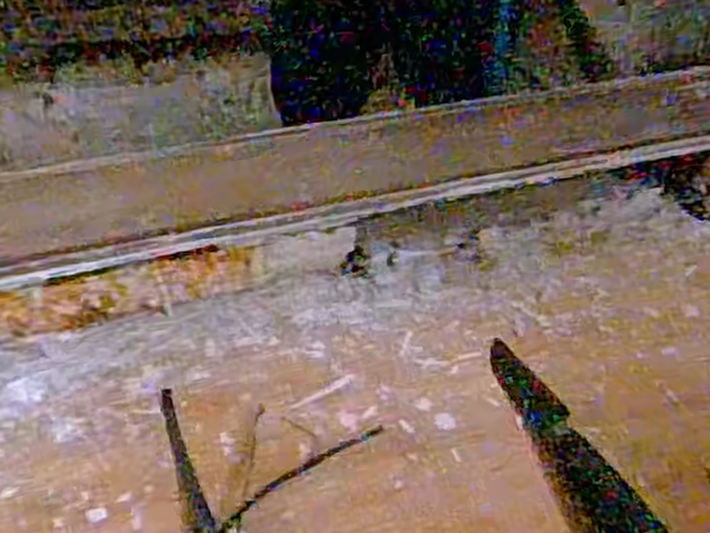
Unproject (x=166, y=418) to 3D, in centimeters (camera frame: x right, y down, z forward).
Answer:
(-11.9, 9.6, 53.6)

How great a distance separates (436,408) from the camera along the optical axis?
22.21 inches

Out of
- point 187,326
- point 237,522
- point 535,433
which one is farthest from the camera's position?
point 187,326

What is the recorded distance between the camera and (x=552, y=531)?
49.3 centimetres

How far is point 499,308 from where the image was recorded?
0.653 m

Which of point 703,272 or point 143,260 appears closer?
point 143,260

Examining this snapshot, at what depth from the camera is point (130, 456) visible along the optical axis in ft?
1.688

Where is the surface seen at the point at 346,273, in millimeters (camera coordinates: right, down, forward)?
(-7, 5, 658)

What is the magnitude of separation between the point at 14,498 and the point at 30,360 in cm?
11.0

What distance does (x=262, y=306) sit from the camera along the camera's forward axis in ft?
2.076

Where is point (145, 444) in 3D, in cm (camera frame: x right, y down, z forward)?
(-12.8, 10.9, 52.0)

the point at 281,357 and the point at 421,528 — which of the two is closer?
the point at 421,528

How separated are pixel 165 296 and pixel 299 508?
19.4cm

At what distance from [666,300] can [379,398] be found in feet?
0.882

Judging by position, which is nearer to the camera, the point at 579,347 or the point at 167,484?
the point at 167,484

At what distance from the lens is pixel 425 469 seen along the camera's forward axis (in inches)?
20.64

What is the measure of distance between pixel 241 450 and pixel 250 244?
0.162 meters

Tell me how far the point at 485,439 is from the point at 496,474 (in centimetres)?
2.6

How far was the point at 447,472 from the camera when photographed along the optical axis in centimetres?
52.4

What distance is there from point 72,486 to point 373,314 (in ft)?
0.800

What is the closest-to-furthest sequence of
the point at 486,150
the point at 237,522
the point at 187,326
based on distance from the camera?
1. the point at 237,522
2. the point at 187,326
3. the point at 486,150

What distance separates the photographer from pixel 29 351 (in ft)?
1.893

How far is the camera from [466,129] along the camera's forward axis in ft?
2.733
